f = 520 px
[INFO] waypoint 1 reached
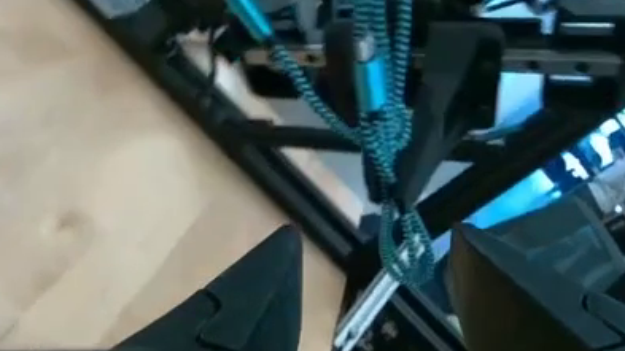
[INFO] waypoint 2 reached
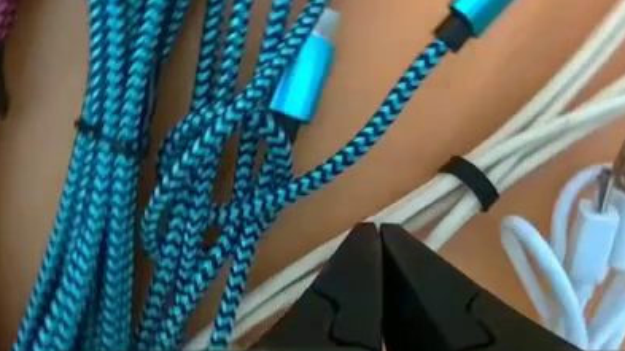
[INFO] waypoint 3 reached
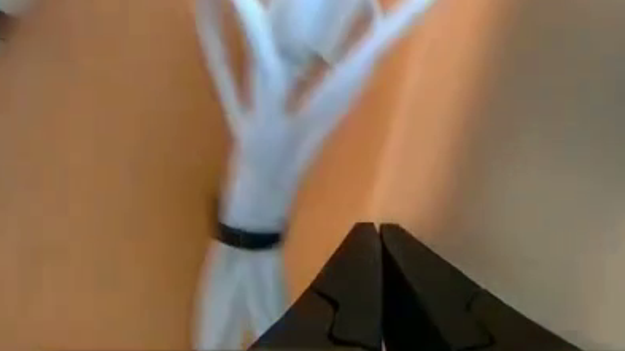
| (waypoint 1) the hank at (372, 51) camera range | 155 mm |
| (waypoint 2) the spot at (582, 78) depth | 118 mm |
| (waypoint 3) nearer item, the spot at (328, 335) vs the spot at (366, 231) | the spot at (328, 335) |
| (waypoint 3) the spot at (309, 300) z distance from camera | 73 mm |
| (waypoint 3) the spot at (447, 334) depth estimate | 63 mm |
